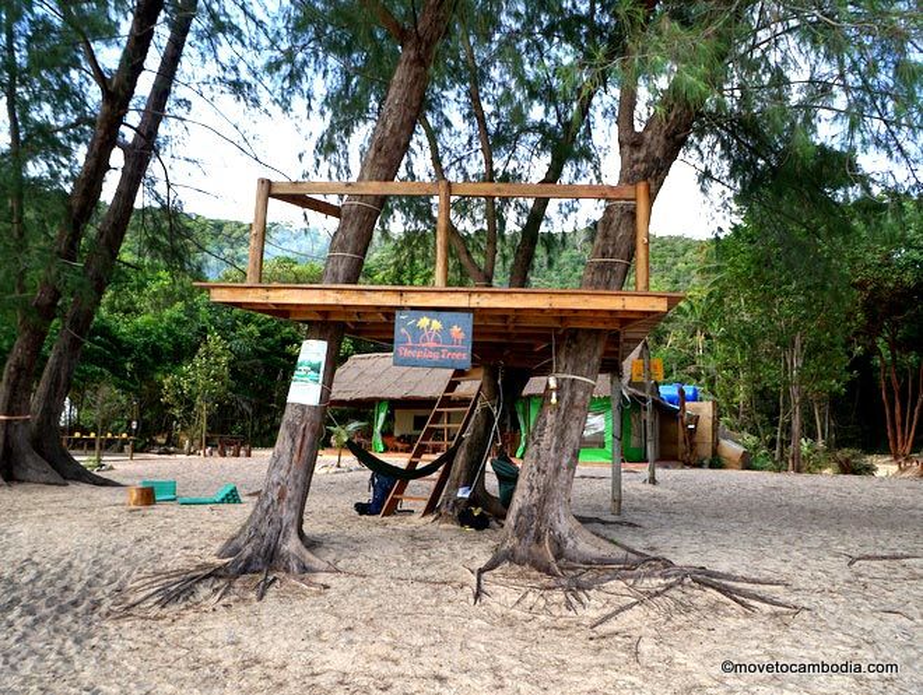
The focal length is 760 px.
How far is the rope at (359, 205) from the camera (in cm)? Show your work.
Opposite edges: (343, 201), (381, 208)
True size ≈ 28.3 cm
Apparent size = sqrt((381 - 343)^2 + (208 - 201)^2) = 39 px
Depth = focal length * true size / apparent size = 760 * 28.3 / 39 = 551.5 cm
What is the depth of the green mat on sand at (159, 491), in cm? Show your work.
Opposite edges: (140, 484), (177, 483)
True size ≈ 40.4 cm
Apparent size = sqrt((177 - 140)^2 + (484 - 483)^2) = 37 px
Depth = focal length * true size / apparent size = 760 * 40.4 / 37 = 829.8 cm
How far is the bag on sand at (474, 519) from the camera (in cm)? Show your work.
Opposite edges: (458, 518), (490, 518)
True size ≈ 27.3 cm
Apparent size = 490 - 458 = 32 px
Depth = focal length * true size / apparent size = 760 * 27.3 / 32 = 648.4 cm
